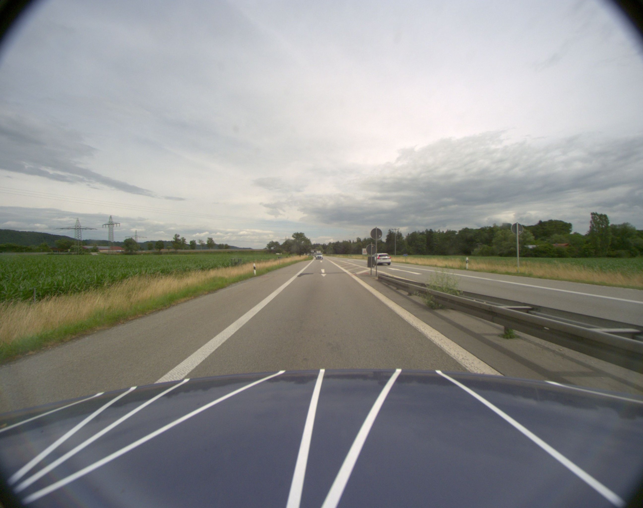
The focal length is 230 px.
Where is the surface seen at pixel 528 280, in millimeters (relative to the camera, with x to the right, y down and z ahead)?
(11178, 1293, 12290)

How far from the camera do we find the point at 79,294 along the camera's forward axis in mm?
13469

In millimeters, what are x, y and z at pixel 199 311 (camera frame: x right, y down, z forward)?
(-3864, 1707, 7070)

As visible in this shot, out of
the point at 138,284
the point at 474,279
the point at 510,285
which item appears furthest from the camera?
the point at 138,284

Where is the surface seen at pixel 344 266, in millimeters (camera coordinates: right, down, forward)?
(2666, 1224, 27269)

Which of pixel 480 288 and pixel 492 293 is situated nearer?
pixel 492 293

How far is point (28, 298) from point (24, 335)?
821 centimetres

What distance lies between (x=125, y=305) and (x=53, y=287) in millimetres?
6449

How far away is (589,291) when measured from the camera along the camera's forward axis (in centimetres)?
878

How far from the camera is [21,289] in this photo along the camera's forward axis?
11.4 m

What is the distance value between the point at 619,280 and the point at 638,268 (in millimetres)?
22096

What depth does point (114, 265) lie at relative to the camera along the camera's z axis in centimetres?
2683

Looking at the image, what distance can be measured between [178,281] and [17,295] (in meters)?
6.84

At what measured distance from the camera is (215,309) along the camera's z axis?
7187 millimetres

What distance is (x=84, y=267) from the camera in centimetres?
2437

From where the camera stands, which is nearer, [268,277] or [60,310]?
[60,310]

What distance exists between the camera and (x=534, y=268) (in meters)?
28.9

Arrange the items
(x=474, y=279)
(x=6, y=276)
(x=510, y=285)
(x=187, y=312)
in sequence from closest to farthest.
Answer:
1. (x=187, y=312)
2. (x=510, y=285)
3. (x=474, y=279)
4. (x=6, y=276)

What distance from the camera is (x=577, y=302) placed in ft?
23.0

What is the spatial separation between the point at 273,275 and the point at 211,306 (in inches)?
431

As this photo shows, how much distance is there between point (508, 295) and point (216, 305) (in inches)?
411

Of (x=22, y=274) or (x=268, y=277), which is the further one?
(x=22, y=274)

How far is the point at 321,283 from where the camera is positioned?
12630 mm
